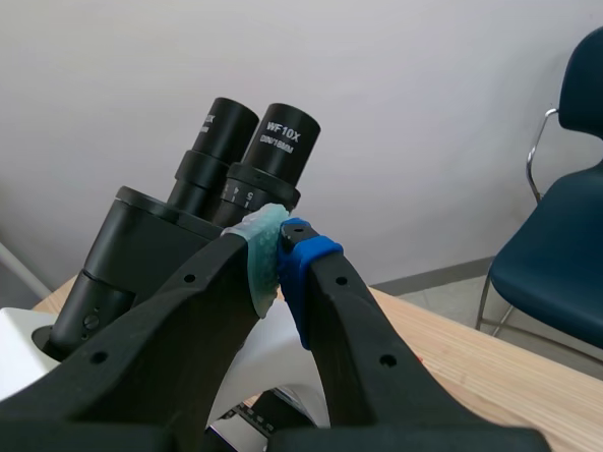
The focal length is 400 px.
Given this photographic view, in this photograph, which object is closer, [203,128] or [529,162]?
[203,128]

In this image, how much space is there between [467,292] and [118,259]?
1.39m

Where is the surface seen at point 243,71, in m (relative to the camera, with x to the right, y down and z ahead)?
(-0.135, -0.360, 0.930)

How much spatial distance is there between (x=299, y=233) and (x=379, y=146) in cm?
100.1

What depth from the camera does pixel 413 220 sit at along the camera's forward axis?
1.24 m

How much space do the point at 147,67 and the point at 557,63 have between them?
0.97 meters

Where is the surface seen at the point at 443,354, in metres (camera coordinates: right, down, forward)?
(0.165, 0.149, 0.455)

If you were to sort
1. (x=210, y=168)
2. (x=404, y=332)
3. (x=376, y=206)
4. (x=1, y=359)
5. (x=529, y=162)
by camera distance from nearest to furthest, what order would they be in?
(x=1, y=359)
(x=210, y=168)
(x=404, y=332)
(x=529, y=162)
(x=376, y=206)

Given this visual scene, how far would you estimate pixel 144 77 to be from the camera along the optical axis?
934 millimetres

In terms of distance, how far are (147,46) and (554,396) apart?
964 mm

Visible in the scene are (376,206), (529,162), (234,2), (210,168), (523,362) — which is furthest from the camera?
(376,206)

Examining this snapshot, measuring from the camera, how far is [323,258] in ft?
0.33

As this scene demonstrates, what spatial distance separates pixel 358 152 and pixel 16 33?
82.5 centimetres

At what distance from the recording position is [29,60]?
901 millimetres

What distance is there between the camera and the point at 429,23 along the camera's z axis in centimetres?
86.6

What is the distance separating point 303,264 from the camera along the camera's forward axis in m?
0.10

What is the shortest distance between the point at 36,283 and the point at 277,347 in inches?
57.32

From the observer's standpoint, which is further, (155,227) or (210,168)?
(210,168)

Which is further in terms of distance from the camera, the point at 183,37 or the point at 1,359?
the point at 183,37

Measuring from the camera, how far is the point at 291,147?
178 mm

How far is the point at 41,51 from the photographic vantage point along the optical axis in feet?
2.92

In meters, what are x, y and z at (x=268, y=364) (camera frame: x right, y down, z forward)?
(-0.017, 0.074, 0.214)

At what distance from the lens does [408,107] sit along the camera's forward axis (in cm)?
99.5
